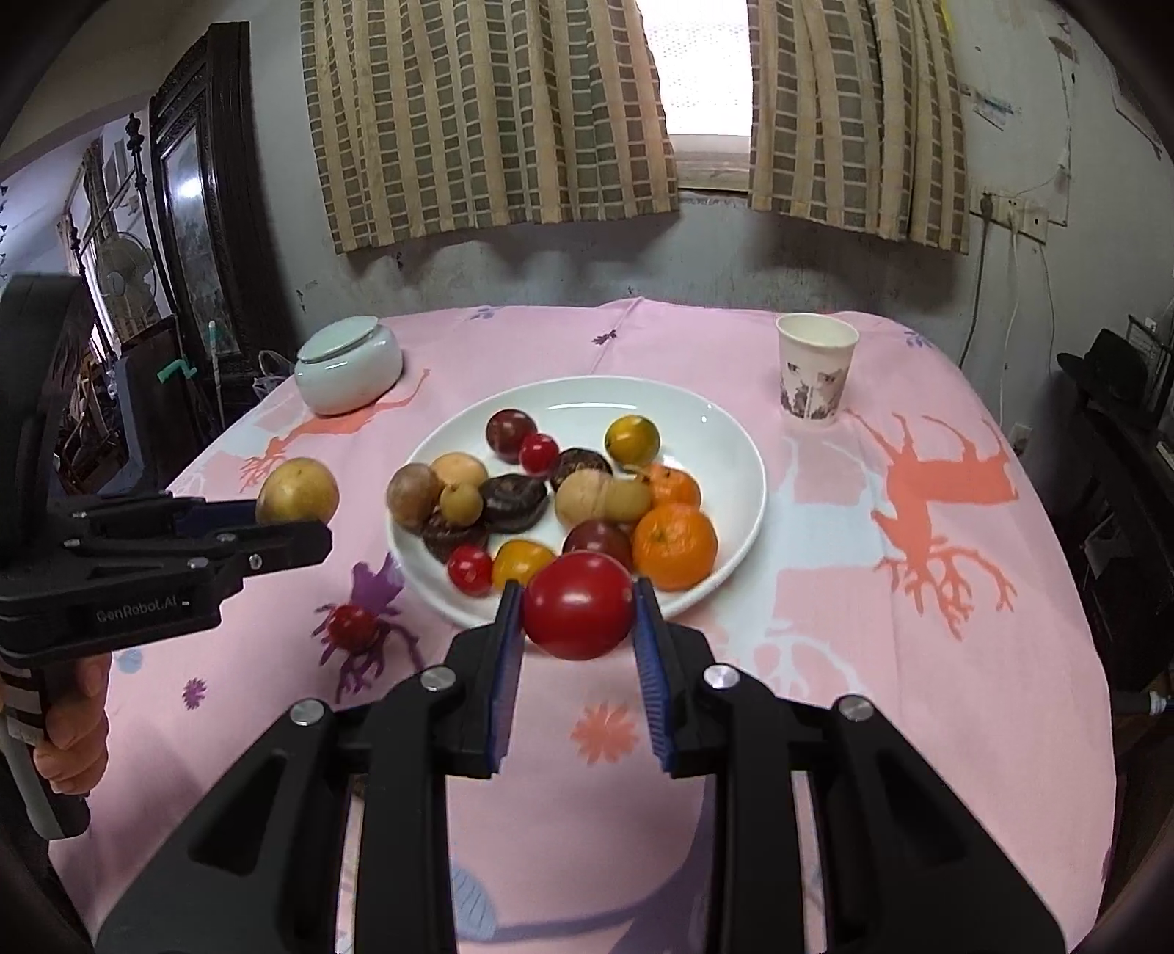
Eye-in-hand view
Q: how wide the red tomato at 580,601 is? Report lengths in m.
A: It's about 0.028 m across.
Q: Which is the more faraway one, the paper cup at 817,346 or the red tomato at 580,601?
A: The paper cup is the more distant one.
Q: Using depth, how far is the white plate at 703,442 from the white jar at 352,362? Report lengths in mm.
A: Looks like 378 mm.
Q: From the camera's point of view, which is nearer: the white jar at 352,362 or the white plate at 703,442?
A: The white plate, it seems.
